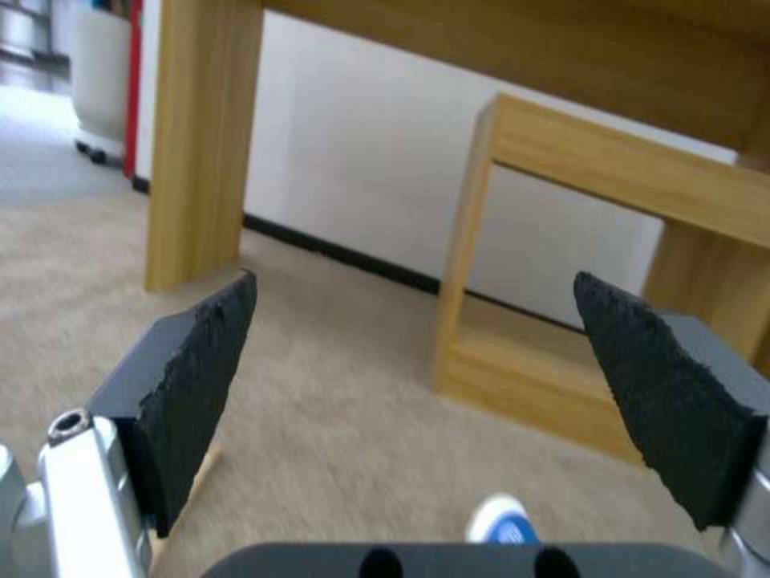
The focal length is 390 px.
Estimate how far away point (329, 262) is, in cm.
147.3
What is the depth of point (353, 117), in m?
1.464
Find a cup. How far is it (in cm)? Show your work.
Position in the image: (502, 521)
Edges: (470, 518), (528, 518)
Size in pixels = 528 − 470 = 58 px
True size ≈ 7.7 cm
Distance = focal length × true size ÷ size in pixels = 390 × 7.7 ÷ 58 = 51.8 cm
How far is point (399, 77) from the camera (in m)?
1.427
